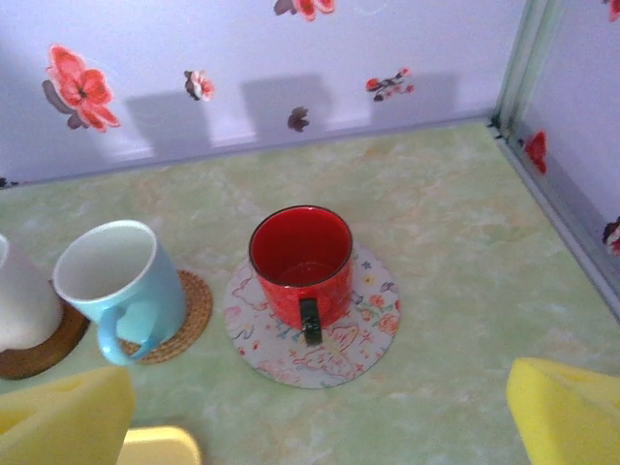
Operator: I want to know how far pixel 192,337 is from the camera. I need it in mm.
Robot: 366 mm.
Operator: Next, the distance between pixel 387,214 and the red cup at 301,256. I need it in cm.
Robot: 12.6 cm.
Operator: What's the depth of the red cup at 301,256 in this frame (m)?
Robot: 0.387 m.
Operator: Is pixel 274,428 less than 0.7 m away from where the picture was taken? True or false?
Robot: True.
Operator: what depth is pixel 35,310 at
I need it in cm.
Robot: 34.5 cm.
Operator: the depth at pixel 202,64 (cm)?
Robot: 48.8 cm.
